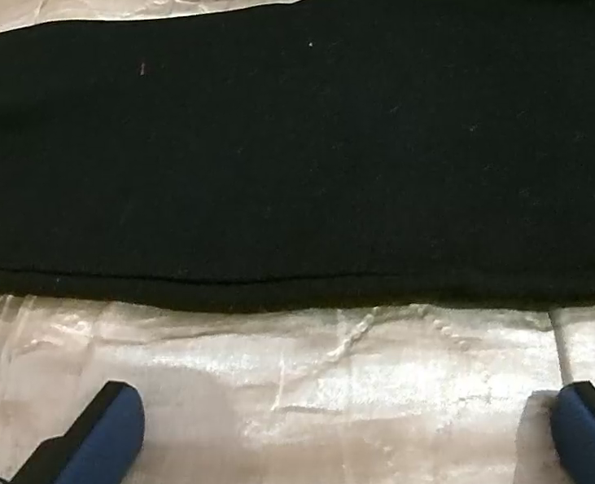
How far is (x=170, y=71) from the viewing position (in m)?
0.197

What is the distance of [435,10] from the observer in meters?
0.212

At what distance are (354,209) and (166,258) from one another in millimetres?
54

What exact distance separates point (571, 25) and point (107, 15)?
24.1 cm

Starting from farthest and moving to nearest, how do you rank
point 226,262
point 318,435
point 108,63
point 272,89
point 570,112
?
point 108,63
point 272,89
point 570,112
point 226,262
point 318,435

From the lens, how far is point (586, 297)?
11.4cm

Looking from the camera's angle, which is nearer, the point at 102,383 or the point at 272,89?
the point at 102,383

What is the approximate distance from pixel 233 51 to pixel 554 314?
16.3 centimetres

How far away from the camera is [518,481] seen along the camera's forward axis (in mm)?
92

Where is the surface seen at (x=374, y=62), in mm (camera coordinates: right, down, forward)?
(29, -70, 184)

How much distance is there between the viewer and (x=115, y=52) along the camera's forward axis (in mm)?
210

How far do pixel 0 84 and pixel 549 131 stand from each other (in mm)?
234

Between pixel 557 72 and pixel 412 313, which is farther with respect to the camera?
pixel 557 72

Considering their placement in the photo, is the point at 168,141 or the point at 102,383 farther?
the point at 168,141

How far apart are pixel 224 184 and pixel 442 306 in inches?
2.90

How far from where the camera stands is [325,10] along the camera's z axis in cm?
22.0

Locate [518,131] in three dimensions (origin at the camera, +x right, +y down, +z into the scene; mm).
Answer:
(71, -36, 149)

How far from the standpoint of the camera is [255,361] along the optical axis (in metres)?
0.119

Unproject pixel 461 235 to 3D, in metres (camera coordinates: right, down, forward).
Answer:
(0.042, -0.002, 0.124)

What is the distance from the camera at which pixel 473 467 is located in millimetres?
96

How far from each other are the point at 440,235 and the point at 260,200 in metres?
0.053

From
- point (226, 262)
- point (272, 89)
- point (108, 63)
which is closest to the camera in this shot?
point (226, 262)

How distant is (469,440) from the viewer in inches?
3.93
